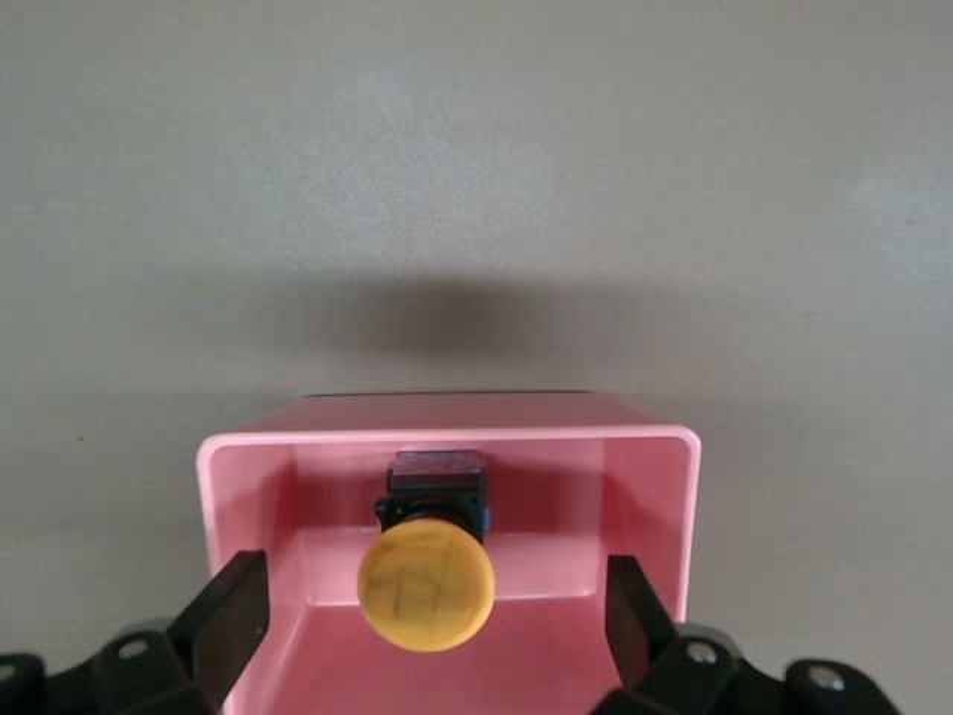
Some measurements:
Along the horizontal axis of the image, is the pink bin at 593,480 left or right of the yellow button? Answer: right
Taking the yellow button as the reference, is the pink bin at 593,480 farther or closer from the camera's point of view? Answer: farther
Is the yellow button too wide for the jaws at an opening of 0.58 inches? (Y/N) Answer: Y.
